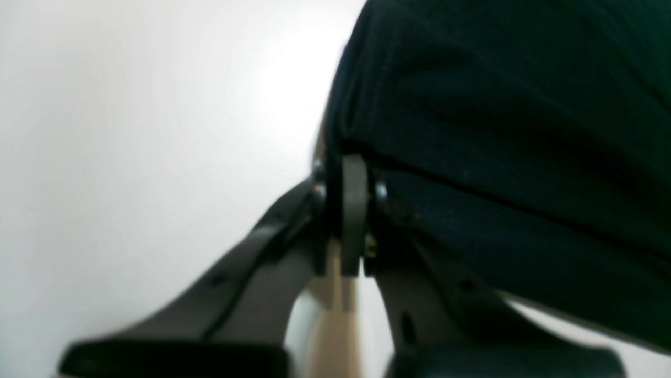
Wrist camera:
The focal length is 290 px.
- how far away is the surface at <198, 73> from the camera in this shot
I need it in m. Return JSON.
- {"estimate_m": 0.14}
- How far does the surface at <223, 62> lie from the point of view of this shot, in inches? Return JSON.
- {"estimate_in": 6}
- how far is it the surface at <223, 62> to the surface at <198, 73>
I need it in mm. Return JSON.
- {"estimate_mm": 13}
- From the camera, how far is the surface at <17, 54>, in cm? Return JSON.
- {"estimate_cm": 12}
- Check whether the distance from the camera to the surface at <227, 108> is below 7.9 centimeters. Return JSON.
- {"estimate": false}
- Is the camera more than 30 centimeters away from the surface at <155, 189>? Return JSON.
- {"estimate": false}
